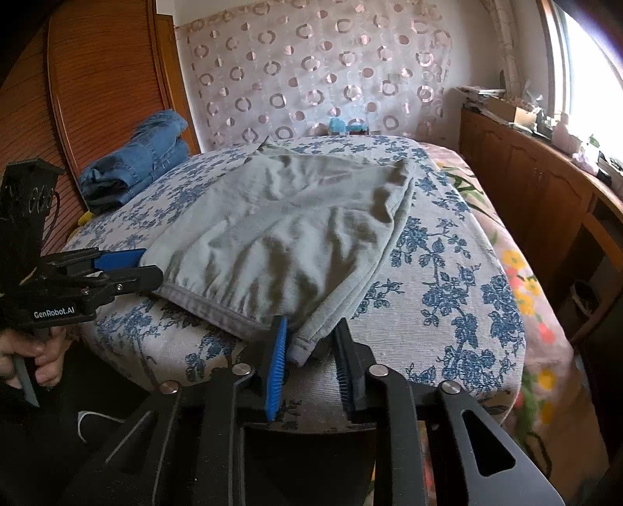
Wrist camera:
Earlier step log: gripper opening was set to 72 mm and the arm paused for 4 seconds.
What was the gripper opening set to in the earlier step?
The gripper opening was set to 72 mm.
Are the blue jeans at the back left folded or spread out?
The blue jeans are folded.
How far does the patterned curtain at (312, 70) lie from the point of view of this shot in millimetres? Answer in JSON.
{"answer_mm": 1569}
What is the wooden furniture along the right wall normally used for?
It is a cabinet, normally used for storing things inside and setting items on top.
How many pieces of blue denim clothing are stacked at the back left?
There is one visible, a folded pair of jeans.
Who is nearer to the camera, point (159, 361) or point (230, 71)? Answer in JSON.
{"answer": "point (159, 361)"}
